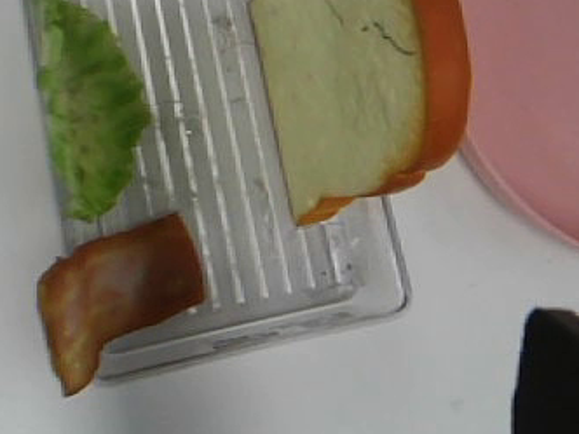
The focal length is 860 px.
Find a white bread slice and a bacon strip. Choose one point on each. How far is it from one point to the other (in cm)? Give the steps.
White bread slice: pixel (358, 20), depth ~ 30.9 cm
Bacon strip: pixel (126, 281), depth ~ 37.5 cm
Difference across the image ~ 13.8 cm
Depth difference = 37.5 - 30.9 = 6.6 cm
Total distance = sqrt(difference across the image**2 + depth difference**2) = sqrt(13.8**2 + 6.6**2) = 15.3 cm
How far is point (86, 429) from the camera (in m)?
0.37
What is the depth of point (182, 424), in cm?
37.3
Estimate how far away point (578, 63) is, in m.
0.43
